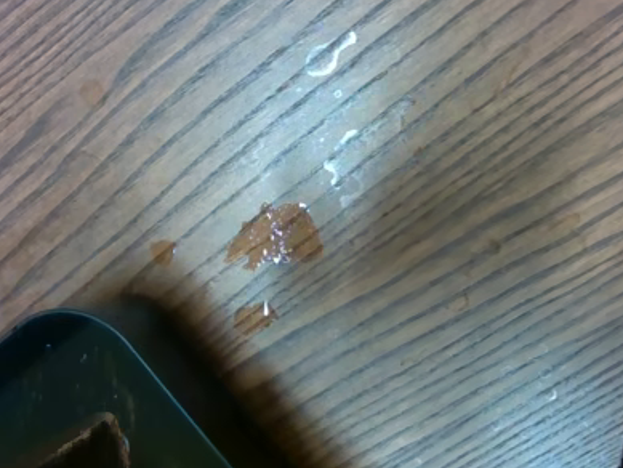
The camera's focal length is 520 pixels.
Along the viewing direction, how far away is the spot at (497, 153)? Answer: 18.7 centimeters.
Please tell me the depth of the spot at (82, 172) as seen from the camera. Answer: 21.1 centimeters.
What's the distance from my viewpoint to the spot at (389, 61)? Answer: 18.8 centimeters.
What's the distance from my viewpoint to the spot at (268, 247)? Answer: 20.6 centimeters.
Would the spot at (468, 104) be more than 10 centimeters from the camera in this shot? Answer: Yes.
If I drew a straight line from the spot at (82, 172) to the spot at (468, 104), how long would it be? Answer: 14.9 centimeters.
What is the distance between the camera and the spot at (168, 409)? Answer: 21.9 centimeters.
